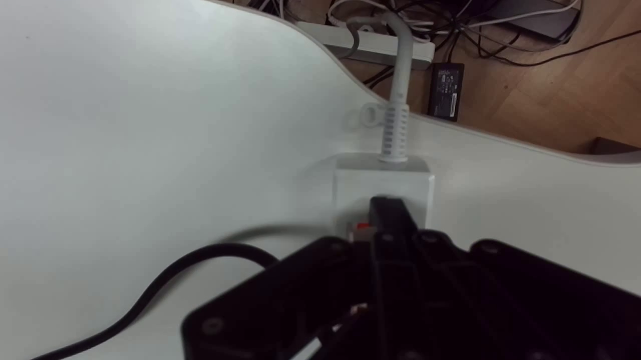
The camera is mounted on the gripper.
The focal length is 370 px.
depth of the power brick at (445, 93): 87.7cm.
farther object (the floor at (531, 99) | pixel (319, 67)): The floor at (531, 99).
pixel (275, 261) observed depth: 19.2cm.
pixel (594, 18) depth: 83.4cm.
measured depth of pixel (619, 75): 86.8cm.
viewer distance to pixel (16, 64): 20.7cm.
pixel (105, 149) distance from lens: 22.0cm.
